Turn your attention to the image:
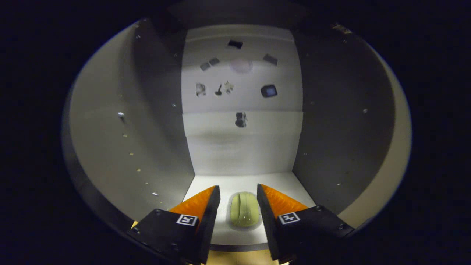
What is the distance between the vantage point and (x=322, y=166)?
0.238 meters

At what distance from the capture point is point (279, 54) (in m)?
0.259

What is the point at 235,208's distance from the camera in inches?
8.83

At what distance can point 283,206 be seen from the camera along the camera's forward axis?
3.40 inches

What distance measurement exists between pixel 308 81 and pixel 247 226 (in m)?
0.428

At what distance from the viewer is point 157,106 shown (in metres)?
0.191

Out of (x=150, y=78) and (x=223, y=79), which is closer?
(x=150, y=78)

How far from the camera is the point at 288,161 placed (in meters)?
0.387

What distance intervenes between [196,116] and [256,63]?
24.5cm

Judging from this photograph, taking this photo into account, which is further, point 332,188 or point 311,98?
point 311,98

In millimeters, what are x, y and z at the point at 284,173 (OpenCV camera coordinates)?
(168, 151, 393)

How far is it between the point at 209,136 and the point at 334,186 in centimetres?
35.6

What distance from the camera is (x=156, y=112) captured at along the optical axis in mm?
191

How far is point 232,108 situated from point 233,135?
8.9cm

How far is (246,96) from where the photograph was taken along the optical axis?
1.013ft

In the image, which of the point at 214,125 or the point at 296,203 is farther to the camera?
the point at 214,125

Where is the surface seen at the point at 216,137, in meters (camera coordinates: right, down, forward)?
(-0.065, 0.002, 0.344)

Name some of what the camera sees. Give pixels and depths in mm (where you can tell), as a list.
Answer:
- pale back panel [242,139]: 349 mm
- cabinet [110,121]
